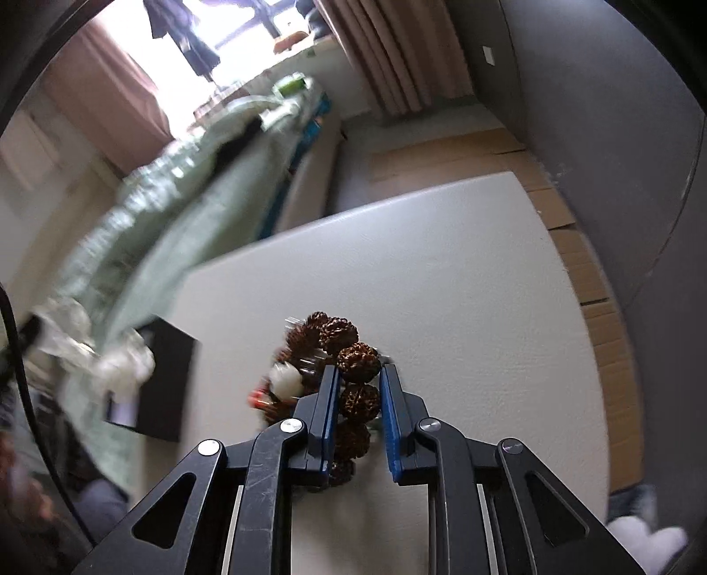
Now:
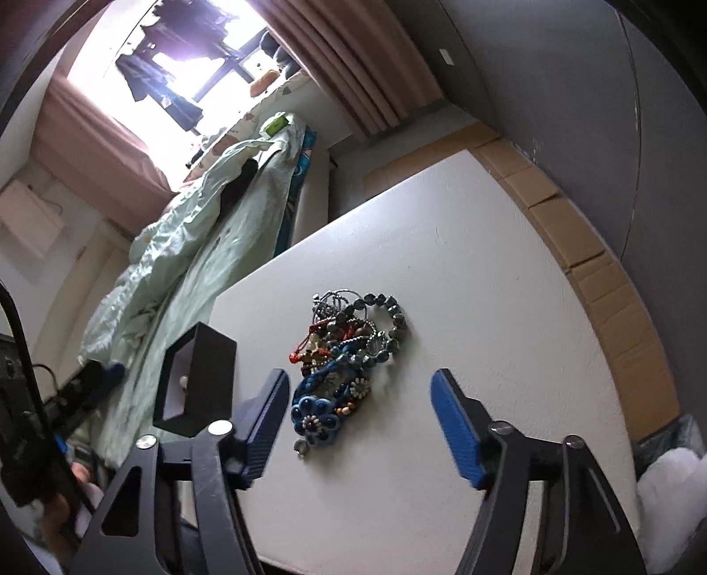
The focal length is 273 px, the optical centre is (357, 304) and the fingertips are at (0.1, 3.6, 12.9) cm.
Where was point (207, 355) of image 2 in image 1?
[163, 351]
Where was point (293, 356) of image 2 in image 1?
[254, 392]
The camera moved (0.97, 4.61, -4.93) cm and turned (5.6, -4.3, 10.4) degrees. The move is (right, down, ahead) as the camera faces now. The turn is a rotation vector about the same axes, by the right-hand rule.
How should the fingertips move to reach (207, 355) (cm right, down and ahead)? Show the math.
Match in image 1: (163, 351)
Lens distortion: too large to triangulate
Estimated depth ≈ 26.5 cm
Right of the camera ≈ -16.5 cm
Down from the camera ≈ 5.7 cm
Offset = (right, down, depth) - fingertips = (-16.5, 5.7, 26.5) - (0.1, 3.6, 12.9) = (-16.6, 2.1, 13.6) cm
Would closing now pinch that exact spot? no
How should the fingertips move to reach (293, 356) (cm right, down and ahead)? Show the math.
Match in image 1: (254, 392)
Lens distortion: too large to triangulate
Estimated depth ≈ 21.5 cm
Right of the camera ≈ -5.2 cm
Down from the camera ≈ 4.2 cm
Offset = (right, down, depth) - fingertips = (-5.2, 4.2, 21.5) - (0.1, 3.6, 12.9) = (-5.3, 0.6, 8.6) cm
Would closing now pinch that exact spot? no
